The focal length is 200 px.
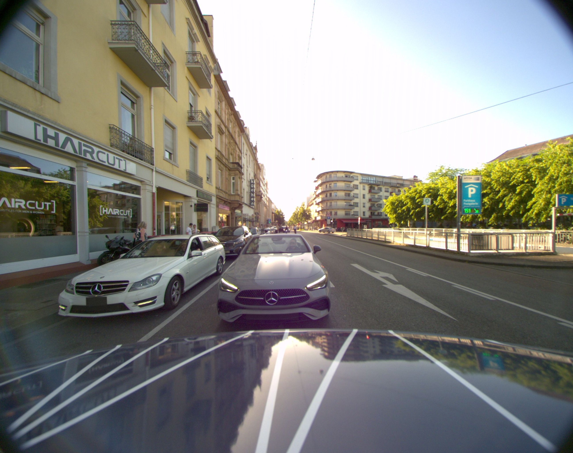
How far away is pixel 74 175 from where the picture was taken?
21.6 feet

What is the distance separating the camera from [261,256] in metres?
5.42

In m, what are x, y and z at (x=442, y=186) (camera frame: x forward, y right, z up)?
(25.42, 19.53, 5.35)

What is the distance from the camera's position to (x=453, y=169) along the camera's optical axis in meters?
43.4

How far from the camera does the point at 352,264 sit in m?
8.61

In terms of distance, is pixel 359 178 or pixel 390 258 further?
pixel 359 178

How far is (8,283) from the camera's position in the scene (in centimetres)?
492

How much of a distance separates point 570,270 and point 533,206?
11991mm

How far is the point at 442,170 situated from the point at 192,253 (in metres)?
50.4

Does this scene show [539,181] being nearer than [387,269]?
No

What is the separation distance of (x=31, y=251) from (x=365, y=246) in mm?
17060

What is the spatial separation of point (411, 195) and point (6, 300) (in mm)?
36104

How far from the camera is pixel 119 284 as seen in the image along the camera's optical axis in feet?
11.3

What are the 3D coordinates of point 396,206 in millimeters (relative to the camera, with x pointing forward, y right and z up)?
(32616, 17689, 3572)

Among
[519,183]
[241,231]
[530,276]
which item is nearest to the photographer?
[530,276]

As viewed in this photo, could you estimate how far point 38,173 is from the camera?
731cm

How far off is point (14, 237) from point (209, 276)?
10.2 m

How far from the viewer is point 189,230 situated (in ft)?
39.1

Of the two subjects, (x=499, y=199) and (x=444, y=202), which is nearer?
(x=499, y=199)

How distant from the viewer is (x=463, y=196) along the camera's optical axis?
10.2 metres

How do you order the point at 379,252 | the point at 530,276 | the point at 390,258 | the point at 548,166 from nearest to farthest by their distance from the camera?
the point at 530,276
the point at 390,258
the point at 379,252
the point at 548,166

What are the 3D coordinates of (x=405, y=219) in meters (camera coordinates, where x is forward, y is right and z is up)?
(31.13, 18.22, 1.36)

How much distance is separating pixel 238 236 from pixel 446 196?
1037 inches
